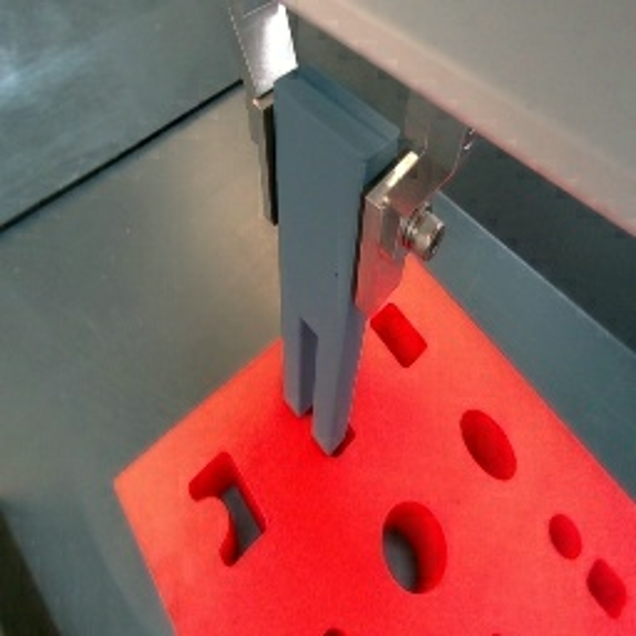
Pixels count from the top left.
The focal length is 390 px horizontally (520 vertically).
sensor-to-point at (x=455, y=140) distance (m): 0.10
viewer distance to the point at (x=257, y=21) (m): 0.12
sensor-to-point at (x=483, y=346) distance (m): 0.27
the point at (x=257, y=21) to the point at (x=170, y=510) straight line (m): 0.18
measured depth of the point at (x=406, y=557) (m): 0.24
